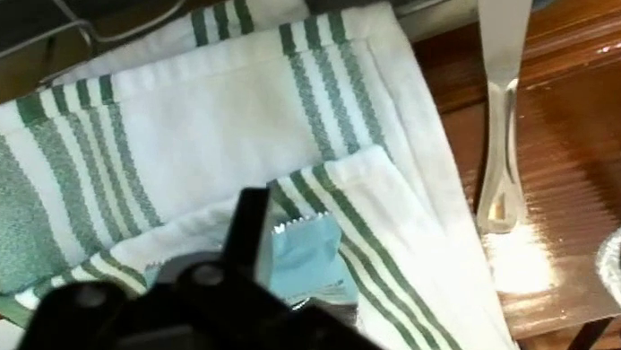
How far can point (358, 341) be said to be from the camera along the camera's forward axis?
3.65 inches

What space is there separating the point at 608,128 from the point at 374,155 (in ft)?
0.370

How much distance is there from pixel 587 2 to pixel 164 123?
193 millimetres

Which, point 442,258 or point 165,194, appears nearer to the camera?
point 165,194

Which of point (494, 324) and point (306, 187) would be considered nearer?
point (306, 187)

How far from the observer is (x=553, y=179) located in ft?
1.091

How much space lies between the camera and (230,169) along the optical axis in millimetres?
302

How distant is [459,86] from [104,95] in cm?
16.2

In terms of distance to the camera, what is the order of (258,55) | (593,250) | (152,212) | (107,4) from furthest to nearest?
(593,250)
(107,4)
(152,212)
(258,55)

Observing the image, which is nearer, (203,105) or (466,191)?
(203,105)

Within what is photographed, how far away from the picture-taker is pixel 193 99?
0.298 metres

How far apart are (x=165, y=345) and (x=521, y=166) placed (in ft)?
0.807

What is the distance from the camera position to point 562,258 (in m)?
0.393

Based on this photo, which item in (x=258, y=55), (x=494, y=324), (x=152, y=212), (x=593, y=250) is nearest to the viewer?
(x=258, y=55)

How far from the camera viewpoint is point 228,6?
30.3cm

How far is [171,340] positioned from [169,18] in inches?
10.38

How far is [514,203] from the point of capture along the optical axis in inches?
13.39

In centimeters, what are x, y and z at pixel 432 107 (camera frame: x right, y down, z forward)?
(5.3, -2.9, 28.3)

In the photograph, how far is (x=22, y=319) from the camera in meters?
0.345

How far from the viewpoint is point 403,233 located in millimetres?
333

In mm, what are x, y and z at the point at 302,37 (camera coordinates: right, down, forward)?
(-4, -60, 284)

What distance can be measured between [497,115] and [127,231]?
0.181 metres

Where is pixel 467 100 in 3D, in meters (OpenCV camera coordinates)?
(0.069, -0.033, 0.287)
